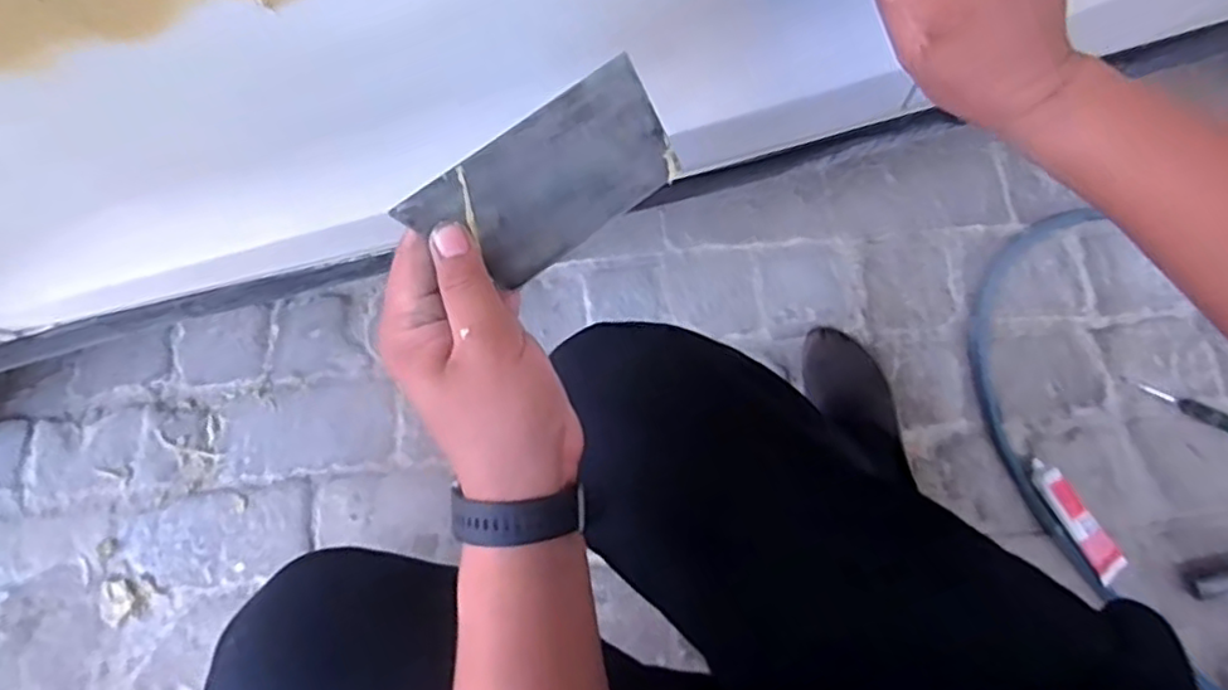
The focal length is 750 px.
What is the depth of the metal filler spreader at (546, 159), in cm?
37.9
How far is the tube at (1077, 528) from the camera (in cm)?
85.3
